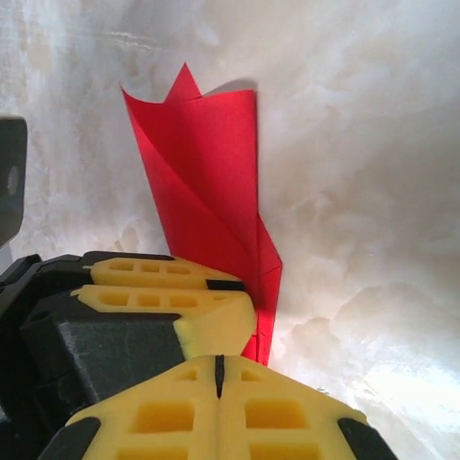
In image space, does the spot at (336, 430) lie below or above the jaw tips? Below
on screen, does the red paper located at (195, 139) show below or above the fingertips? Above
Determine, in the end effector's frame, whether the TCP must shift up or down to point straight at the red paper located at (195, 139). up
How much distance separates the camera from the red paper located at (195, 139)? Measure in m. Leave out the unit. 0.166
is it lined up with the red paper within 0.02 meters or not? No
